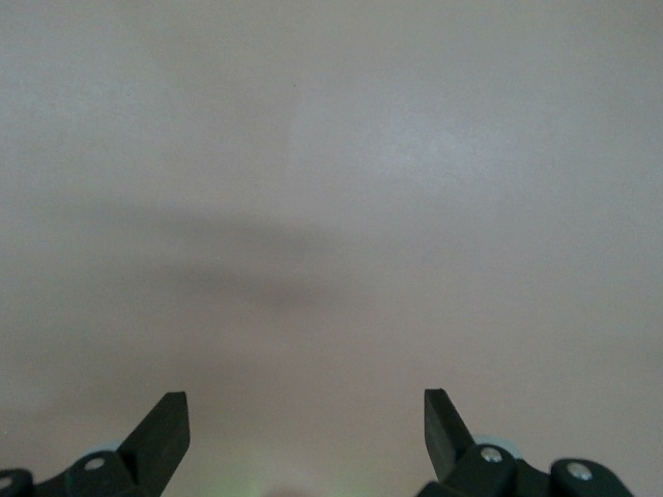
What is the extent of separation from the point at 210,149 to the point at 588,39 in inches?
21.51

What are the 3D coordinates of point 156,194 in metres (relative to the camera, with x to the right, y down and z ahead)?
(-0.266, -0.084, 0.599)

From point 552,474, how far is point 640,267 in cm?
62.6

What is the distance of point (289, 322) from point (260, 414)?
163mm

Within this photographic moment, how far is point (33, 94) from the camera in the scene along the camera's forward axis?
581mm

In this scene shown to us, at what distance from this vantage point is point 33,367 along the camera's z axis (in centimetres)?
63.9

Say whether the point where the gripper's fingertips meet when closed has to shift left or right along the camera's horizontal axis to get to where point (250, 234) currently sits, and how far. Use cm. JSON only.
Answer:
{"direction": "left", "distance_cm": 11.6}

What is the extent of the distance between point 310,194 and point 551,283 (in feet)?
1.261

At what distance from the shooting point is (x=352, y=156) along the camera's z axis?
0.580m

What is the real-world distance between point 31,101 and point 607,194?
0.847 meters

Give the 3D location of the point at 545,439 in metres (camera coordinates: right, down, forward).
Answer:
(0.341, 0.306, 0.640)

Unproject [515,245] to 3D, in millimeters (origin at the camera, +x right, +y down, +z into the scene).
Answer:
(270, -6, 596)

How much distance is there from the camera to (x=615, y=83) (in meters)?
0.546

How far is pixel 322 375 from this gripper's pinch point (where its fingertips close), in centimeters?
49.4

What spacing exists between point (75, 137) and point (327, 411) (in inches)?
22.51

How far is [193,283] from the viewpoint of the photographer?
62.0cm

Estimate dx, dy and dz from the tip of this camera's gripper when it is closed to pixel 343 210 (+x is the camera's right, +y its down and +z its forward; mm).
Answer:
(25, -118, 432)

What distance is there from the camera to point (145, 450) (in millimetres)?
118

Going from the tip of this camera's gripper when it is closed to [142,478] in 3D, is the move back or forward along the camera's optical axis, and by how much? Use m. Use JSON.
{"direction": "back", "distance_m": 0.046}

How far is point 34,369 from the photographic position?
63.9cm

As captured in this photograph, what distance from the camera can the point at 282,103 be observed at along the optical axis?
22.52 inches

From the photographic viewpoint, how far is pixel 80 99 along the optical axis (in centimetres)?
57.9
